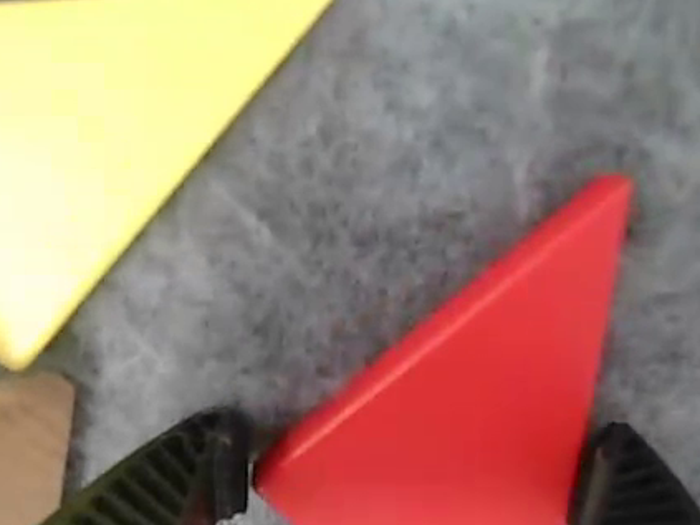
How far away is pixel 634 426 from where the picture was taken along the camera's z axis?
0.127m

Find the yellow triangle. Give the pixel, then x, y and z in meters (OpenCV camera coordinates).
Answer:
(10, 136), at (-0.045, -0.017, 0.096)

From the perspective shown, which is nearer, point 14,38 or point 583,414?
point 14,38

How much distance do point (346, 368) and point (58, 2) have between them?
0.219ft

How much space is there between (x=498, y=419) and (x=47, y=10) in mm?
83

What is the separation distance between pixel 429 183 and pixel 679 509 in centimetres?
5.4

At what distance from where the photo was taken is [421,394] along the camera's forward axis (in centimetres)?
11.0

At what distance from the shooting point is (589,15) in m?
0.107

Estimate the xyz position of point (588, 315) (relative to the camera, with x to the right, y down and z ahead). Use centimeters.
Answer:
(3.3, 0.7, 10.8)

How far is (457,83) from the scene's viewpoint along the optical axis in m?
0.108

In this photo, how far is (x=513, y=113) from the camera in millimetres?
110

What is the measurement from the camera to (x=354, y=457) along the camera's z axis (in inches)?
4.44

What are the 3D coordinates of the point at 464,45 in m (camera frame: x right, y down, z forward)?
(0.015, -0.030, 0.107)

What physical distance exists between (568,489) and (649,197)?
46 millimetres

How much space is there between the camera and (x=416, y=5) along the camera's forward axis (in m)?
0.105

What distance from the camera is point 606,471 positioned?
108mm

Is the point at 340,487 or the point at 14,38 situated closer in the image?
the point at 14,38

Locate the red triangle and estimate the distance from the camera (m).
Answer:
(472, 403), 0.111 m
